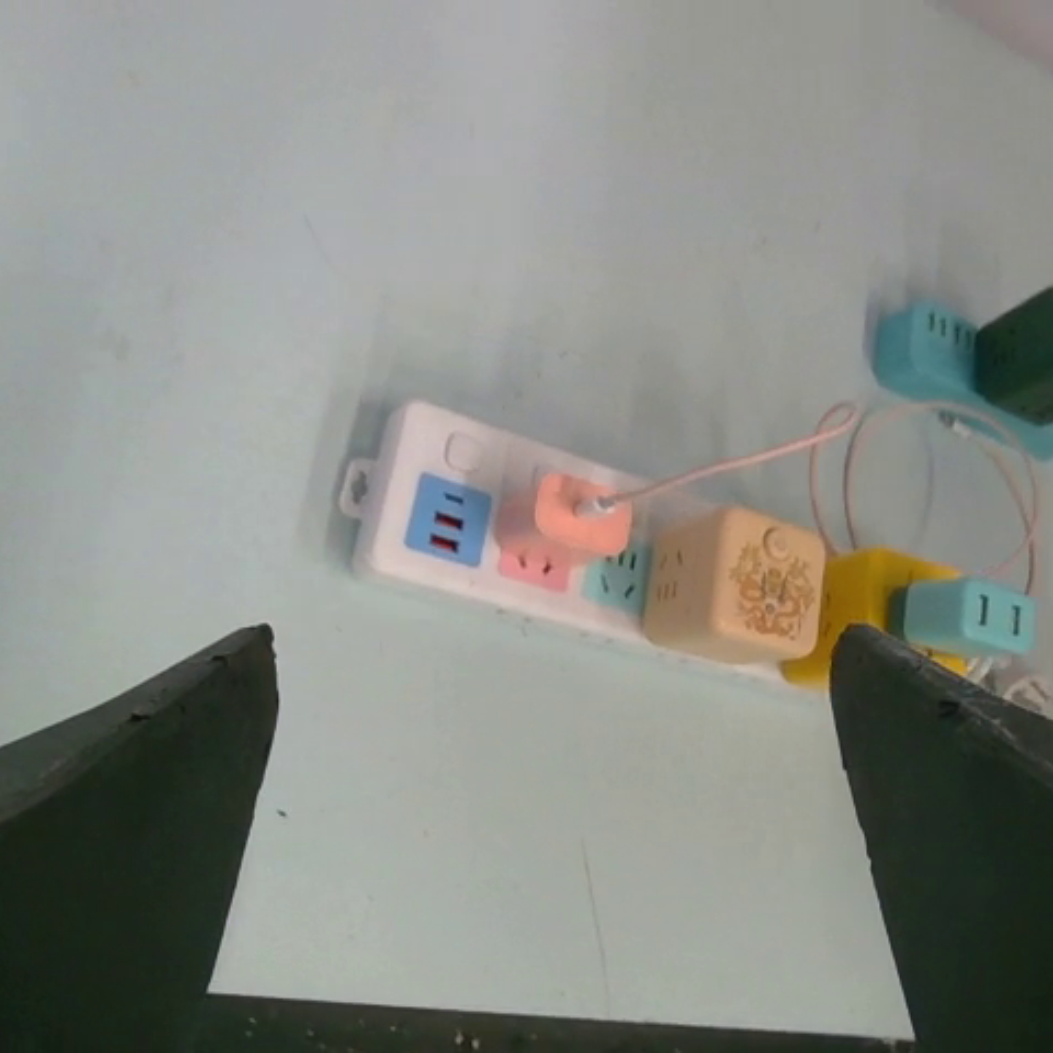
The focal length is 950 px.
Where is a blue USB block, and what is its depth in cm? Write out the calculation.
Pixel: (964, 613)
Endpoints: (902, 616), (1034, 616)
Size in the image = 1034 − 902 = 132 px
True size ≈ 5.3 cm
Depth = focal length × true size / size in the image = 950 × 5.3 / 132 = 38.1 cm
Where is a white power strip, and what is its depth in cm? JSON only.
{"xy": [422, 494], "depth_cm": 40.1}
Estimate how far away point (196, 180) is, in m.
0.419
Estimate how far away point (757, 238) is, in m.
0.564
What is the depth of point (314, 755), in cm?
38.7
